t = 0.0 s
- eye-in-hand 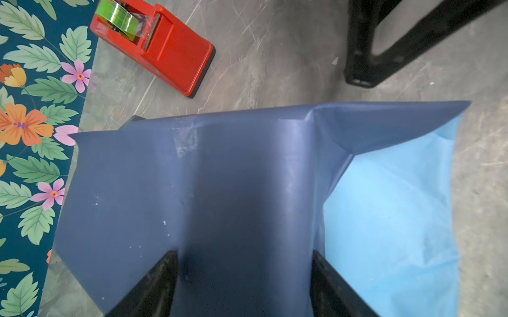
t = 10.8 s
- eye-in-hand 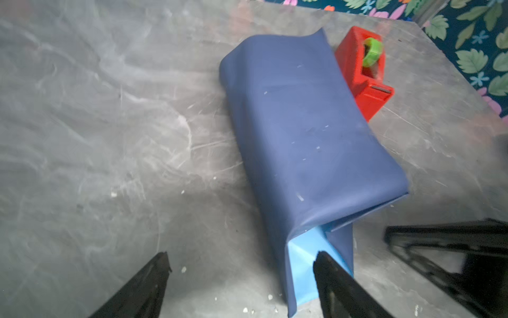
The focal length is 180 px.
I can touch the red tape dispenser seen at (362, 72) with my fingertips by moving 20.4 centimeters to the right, 7.8 centimeters up and 26.3 centimeters forward.
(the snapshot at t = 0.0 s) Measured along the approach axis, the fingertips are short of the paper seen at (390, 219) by 2.1 centimeters.
